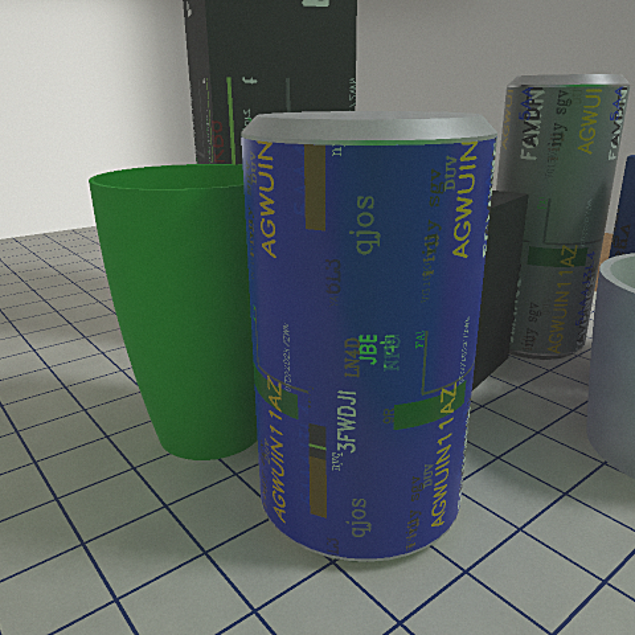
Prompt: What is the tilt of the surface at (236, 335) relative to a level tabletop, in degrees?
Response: 83°

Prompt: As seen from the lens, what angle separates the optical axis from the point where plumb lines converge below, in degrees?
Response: 69°

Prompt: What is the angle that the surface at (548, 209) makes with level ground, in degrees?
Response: 90°

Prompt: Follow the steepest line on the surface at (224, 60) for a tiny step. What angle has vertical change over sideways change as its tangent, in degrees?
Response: 90°

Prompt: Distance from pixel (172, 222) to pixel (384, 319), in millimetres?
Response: 74 mm

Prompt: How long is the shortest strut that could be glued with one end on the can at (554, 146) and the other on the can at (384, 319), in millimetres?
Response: 104 mm

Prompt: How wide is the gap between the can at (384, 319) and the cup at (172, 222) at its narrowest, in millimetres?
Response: 6 mm

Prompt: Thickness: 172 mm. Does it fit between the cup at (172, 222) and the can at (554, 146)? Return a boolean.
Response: False

